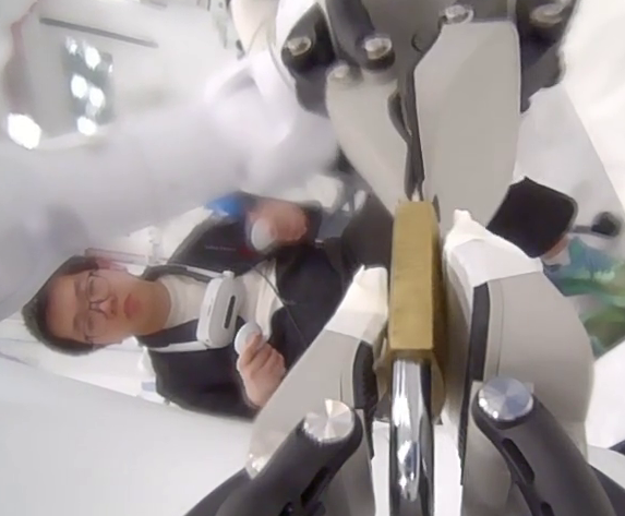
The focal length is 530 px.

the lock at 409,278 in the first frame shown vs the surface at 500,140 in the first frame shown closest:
the lock at 409,278 in the first frame shown
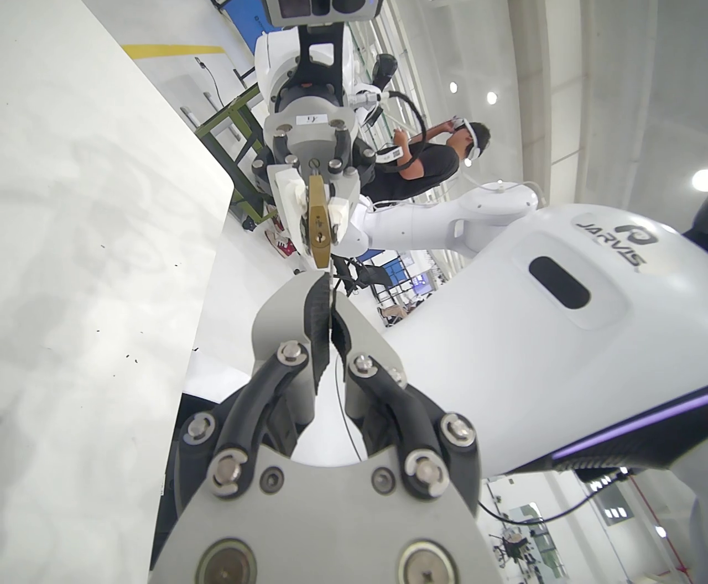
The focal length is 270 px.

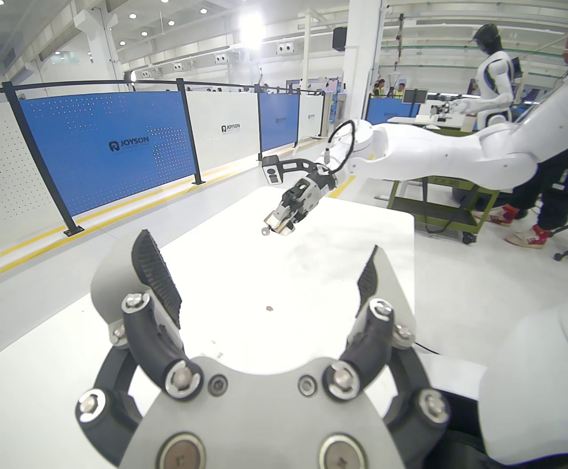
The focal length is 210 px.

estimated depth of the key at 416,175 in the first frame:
12.7 centimetres
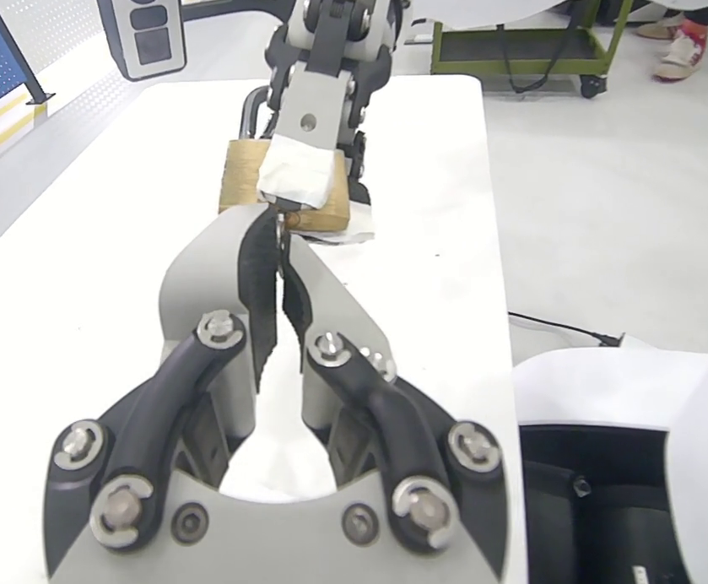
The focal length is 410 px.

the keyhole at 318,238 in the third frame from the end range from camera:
14.7 centimetres
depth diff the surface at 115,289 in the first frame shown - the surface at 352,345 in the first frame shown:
102.9 centimetres
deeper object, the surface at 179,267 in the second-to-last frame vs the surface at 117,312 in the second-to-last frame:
the surface at 179,267 in the second-to-last frame
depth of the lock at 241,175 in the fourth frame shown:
13.4 centimetres
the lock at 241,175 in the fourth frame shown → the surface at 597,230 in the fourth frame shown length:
136.9 centimetres
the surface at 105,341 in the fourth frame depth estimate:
35.2 centimetres
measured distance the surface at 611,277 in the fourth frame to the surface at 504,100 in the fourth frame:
96.6 centimetres
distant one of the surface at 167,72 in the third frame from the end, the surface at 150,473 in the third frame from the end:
the surface at 167,72 in the third frame from the end
